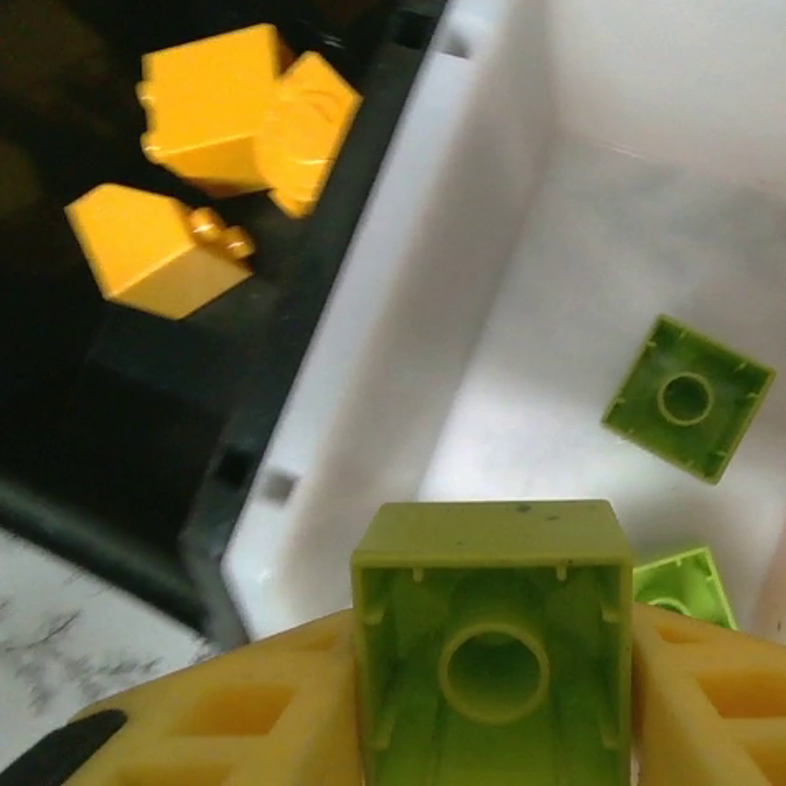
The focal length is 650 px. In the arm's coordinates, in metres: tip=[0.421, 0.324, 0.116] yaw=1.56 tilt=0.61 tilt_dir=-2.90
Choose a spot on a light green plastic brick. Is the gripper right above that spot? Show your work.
Light green plastic brick: pixel (491, 628)
Spot straight below the gripper: (497, 635)
Gap right in the picture ≈ 0.003 m
Gap up in the picture ≈ 0.005 m
Picture right, in the arm's axes = (cos(yaw), sin(yaw)) = (cos(1.56), sin(1.56)) = (0.011, 1.000)
Picture up, in the arm's axes = (-sin(yaw), cos(yaw)) = (-1.000, 0.011)
Move = gap right × picture right + gap up × picture up = 0.003 × (0.011, 1.000) + 0.005 × (-1.000, 0.011) = (-0.005, 0.003) m
Target = tip + move = (0.421, 0.324) + (-0.005, 0.003) = (0.416, 0.327) m
Length of the move = √((-0.005)² + 0.003²) = 0.006 m
Lined up (within 0.02 m)? 0.006 < 0.02, so yes
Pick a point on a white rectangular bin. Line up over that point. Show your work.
White rectangular bin: pixel (734, 111)
Spot straight below the gripper: (497, 635)
Gap right in the picture ≈ 0.049 m
Gap up in the picture ≈ 0.106 m
Picture right, in the arm's axes = (cos(yaw), sin(yaw)) = (cos(1.56), sin(1.56)) = (0.011, 1.000)
Picture up, in the arm's axes = (-sin(yaw), cos(yaw)) = (-1.000, 0.011)
Move = gap right × picture right + gap up × picture up = 0.049 × (0.011, 1.000) + 0.106 × (-1.000, 0.011) = (-0.105, 0.050) m
Target = tip + move = (0.421, 0.324) + (-0.105, 0.050) = (0.316, 0.374) m
Length of the move = √((-0.105)² + 0.050²) = 0.116 m
Lined up before the move (within 0.02 m)? 0.116 ≥ 0.02, so no
